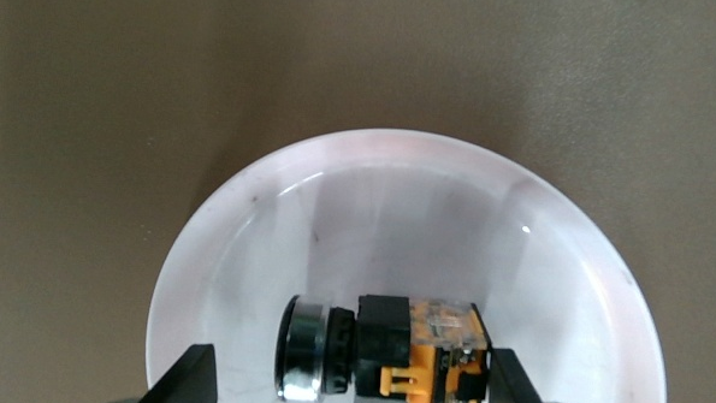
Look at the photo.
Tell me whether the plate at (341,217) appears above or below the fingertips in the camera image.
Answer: Above
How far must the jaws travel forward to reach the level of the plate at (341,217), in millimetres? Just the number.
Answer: 18
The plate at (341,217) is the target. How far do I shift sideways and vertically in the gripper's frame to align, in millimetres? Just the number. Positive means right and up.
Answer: (-7, 48)
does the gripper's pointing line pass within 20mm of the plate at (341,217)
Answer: No
